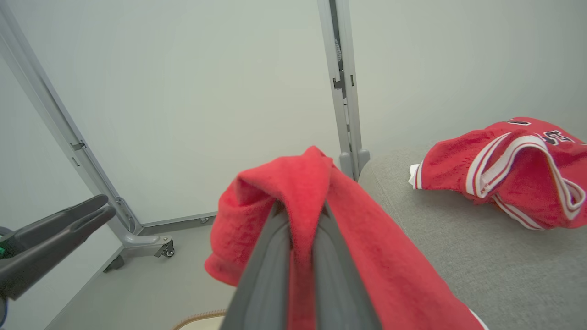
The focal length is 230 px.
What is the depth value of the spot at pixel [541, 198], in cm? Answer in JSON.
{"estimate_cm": 20.5}
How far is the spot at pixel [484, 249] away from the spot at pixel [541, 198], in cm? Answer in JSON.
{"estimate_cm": 7.9}
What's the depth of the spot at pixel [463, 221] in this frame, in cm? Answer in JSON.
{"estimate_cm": 28.5}
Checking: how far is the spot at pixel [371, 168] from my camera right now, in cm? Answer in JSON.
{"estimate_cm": 51.5}
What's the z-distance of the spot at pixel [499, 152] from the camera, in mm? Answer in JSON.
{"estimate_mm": 245}
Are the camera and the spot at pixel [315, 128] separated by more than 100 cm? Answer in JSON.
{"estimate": false}
